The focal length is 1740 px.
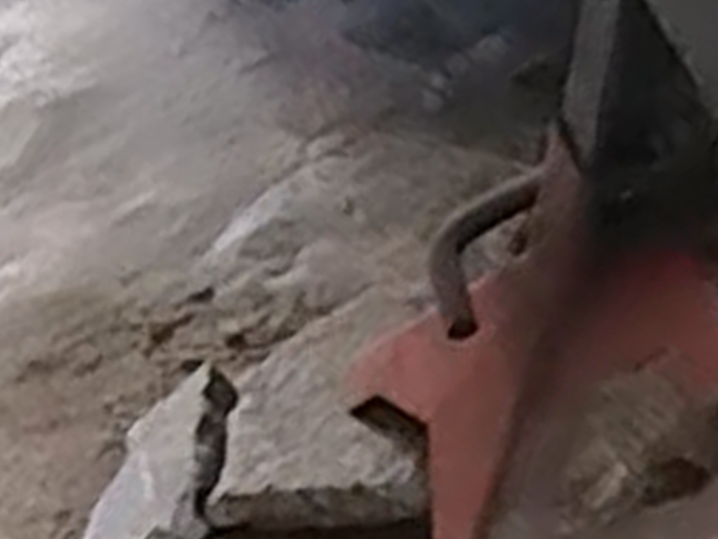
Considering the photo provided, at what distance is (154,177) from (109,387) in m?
0.15

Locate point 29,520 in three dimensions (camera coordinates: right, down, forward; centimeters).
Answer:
(-16.7, 12.8, 87.8)

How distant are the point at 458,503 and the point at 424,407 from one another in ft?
0.15

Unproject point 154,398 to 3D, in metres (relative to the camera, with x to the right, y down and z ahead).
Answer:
(-0.108, 0.068, 0.912)

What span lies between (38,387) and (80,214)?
0.407 feet

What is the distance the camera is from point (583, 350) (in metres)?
0.70

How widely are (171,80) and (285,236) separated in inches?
6.29

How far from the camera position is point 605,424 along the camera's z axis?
844mm

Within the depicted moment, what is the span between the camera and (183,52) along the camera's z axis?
1.07m

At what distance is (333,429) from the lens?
2.733 feet

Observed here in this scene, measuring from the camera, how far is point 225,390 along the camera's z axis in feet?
2.88

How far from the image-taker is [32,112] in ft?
3.46

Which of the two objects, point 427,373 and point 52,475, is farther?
point 52,475

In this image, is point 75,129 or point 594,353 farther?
point 75,129

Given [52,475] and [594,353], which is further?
[52,475]

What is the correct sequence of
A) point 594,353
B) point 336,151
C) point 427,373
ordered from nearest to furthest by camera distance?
point 594,353
point 427,373
point 336,151

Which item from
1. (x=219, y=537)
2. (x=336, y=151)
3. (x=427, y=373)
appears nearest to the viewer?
(x=427, y=373)

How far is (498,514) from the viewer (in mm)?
739

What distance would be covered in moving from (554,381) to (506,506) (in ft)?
0.21

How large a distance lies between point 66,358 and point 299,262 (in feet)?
0.45

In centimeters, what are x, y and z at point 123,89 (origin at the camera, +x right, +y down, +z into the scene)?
(-14.3, -11.0, 106.1)

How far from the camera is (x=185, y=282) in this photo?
960 mm

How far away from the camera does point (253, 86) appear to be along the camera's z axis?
1.06 metres
